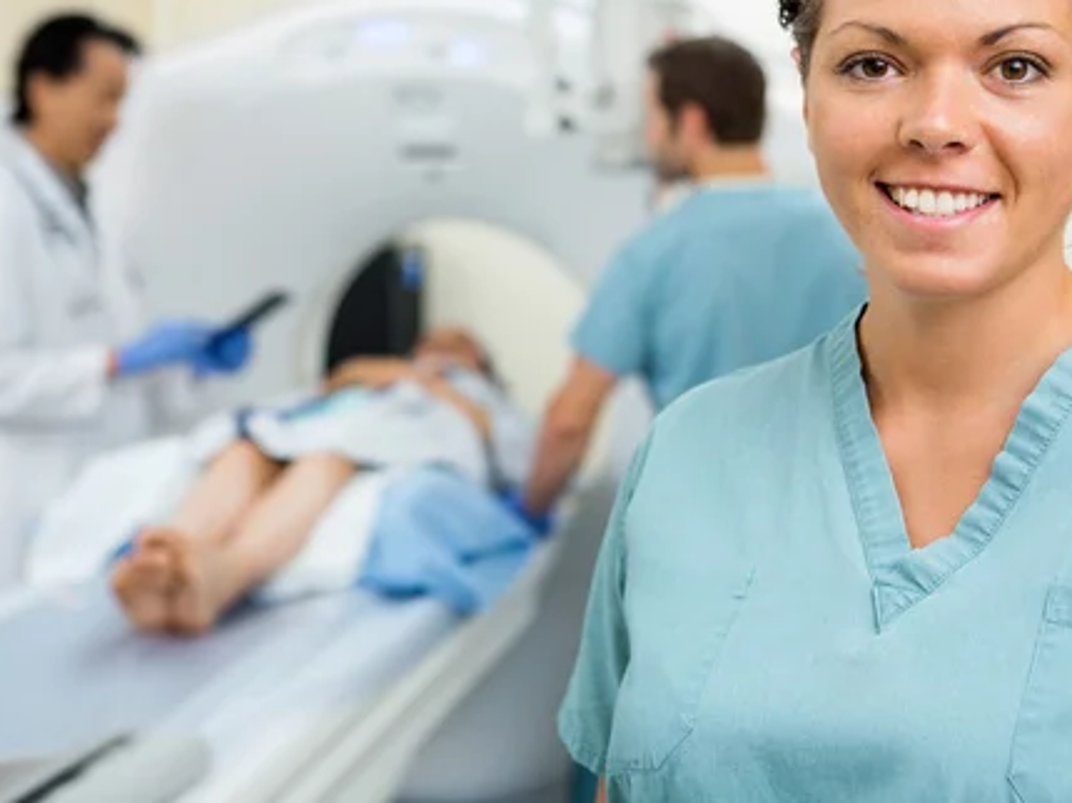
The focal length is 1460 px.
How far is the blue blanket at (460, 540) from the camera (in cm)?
185.2
